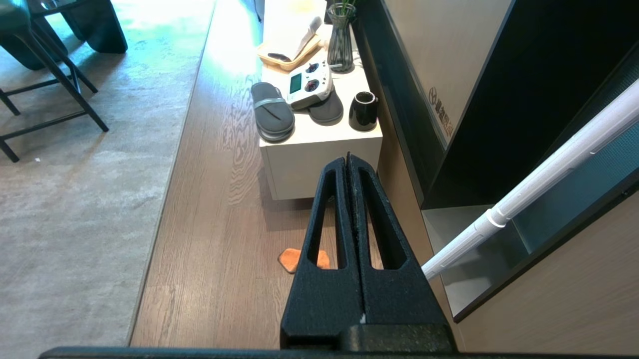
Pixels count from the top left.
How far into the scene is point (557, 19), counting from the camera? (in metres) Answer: ~0.462m
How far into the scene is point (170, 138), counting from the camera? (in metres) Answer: ~1.552m
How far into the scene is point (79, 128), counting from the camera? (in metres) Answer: ~1.607m
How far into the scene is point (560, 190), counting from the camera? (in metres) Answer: ~0.667m
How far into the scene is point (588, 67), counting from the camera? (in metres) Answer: ~0.547m
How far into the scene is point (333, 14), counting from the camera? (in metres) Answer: ~1.056m
